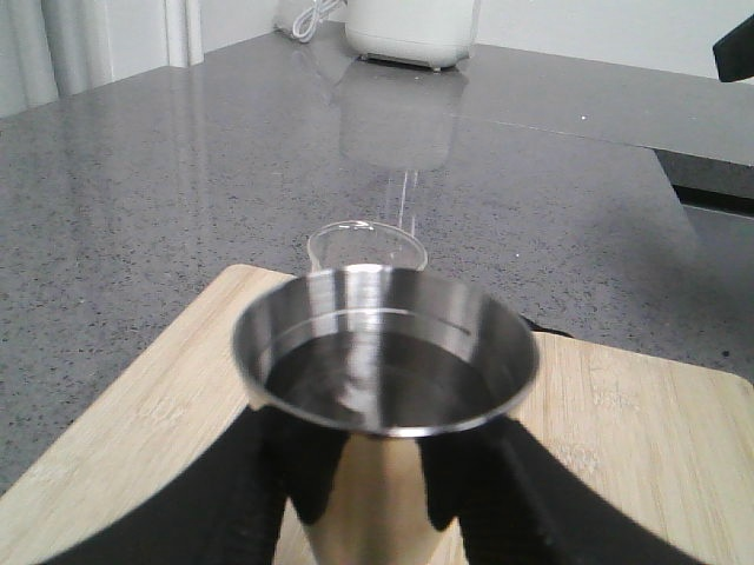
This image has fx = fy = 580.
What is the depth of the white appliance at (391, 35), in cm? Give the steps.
Real span: about 20.7 cm
Edge pixels: (346, 35), (475, 35)
Span in pixels = 475 - 346 = 129 px
Distance from the camera = focal length * real span / span in pixels = 580 * 20.7 / 129 = 93.1 cm
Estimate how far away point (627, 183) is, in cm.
58.0
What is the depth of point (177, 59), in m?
0.79
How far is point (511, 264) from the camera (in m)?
0.41
